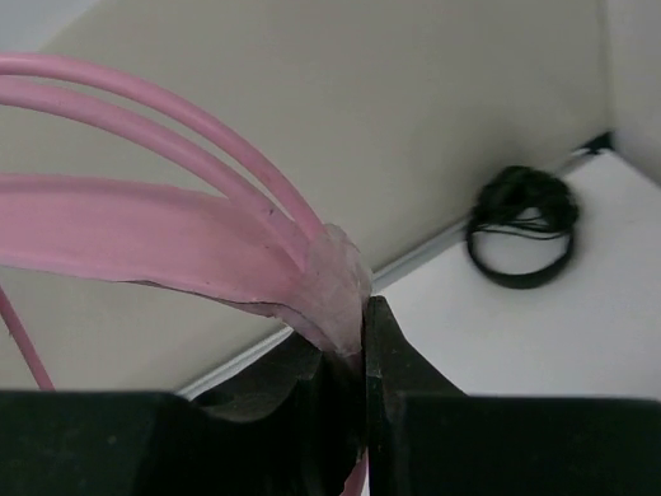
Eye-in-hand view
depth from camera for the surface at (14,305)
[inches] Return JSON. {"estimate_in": 25.7}
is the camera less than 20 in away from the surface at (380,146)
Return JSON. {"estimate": false}
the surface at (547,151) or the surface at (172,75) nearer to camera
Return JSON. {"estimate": "surface at (172,75)"}
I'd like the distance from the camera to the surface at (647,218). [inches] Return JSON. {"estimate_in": 25.7}
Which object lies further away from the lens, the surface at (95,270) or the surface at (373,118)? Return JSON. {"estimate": "surface at (373,118)"}
